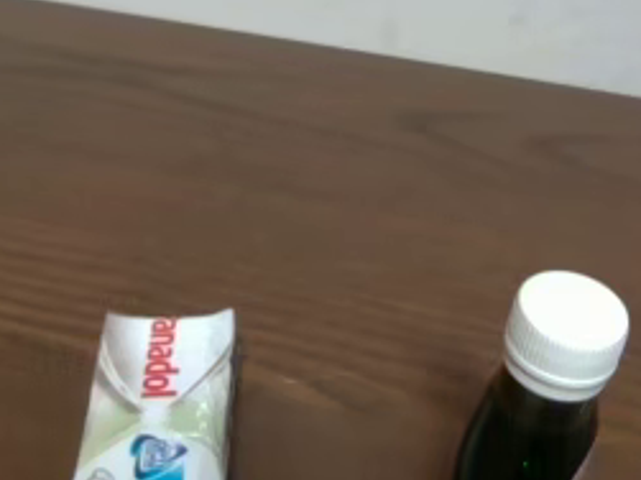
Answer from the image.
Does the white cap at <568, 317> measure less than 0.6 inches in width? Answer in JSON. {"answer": false}
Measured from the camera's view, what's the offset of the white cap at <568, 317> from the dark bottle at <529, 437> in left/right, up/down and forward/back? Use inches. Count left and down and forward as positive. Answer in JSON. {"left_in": -0.3, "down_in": -1.3, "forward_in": -0.3}
